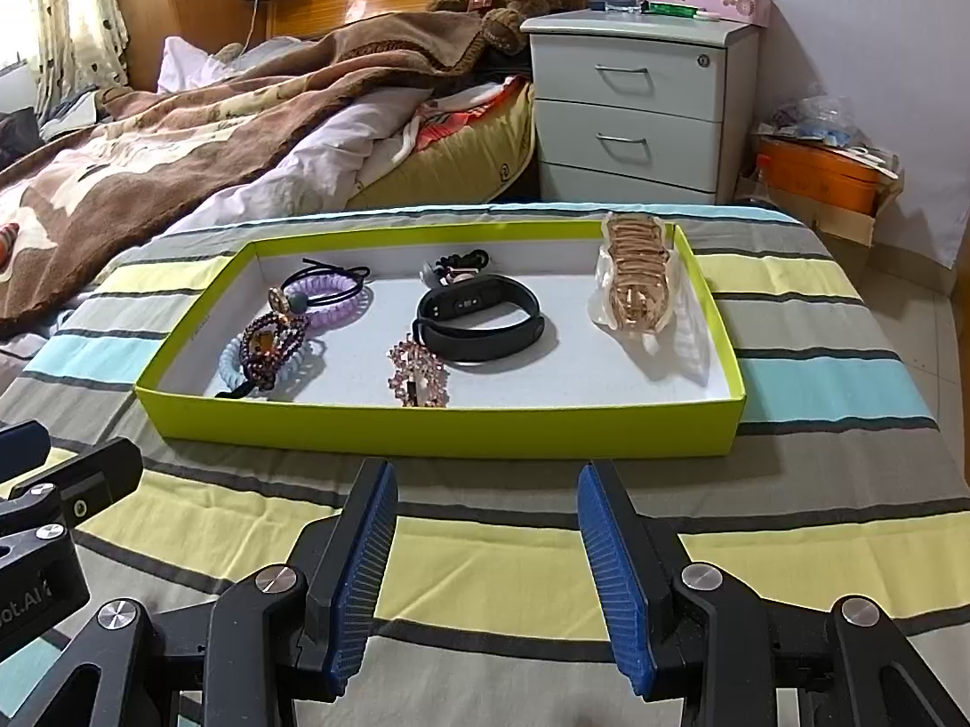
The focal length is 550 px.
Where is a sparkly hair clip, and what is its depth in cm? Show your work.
Pixel: (415, 369)
Edges: (392, 372), (447, 372)
Size in pixels = 447 − 392 = 55 px
Actual size ≈ 2.7 cm
Distance from the camera = focal length × actual size / size in pixels = 550 × 2.7 / 55 = 27.0 cm
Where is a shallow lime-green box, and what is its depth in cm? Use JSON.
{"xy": [452, 427], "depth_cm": 21.2}
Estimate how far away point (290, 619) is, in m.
0.071
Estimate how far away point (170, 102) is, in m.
1.298
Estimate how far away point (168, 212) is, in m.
0.635
